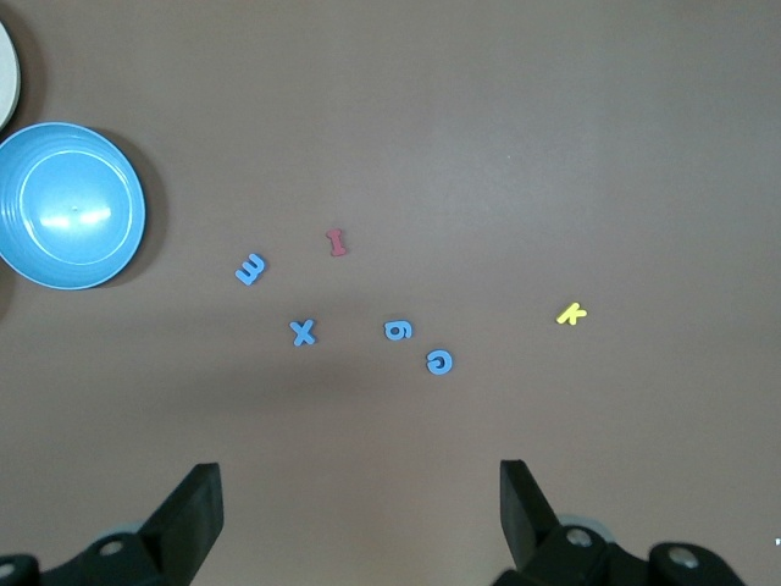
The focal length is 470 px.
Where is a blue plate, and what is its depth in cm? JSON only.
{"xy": [71, 198], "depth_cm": 57.8}
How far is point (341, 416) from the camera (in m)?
0.616
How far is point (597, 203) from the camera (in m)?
0.575
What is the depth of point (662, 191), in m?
0.572
